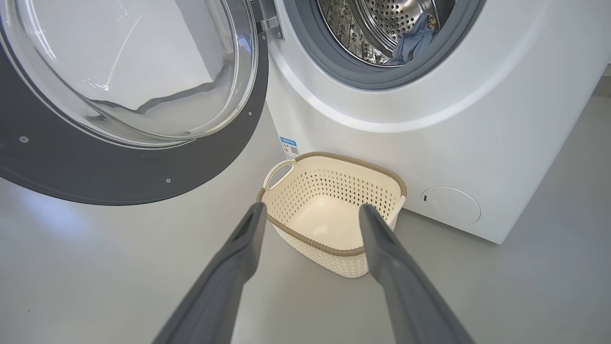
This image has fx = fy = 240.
Give me the direct distance from the basket @ column 310, row 241 to the blue label sticker @ column 288, row 147.
=> Around 0.363 meters
Depth of the blue label sticker @ column 288, row 147 from the viewer?
=> Around 0.684 meters
Can you tell me which is farther away, the basket @ column 310, row 241 or point column 136, row 271?
=> Point column 136, row 271
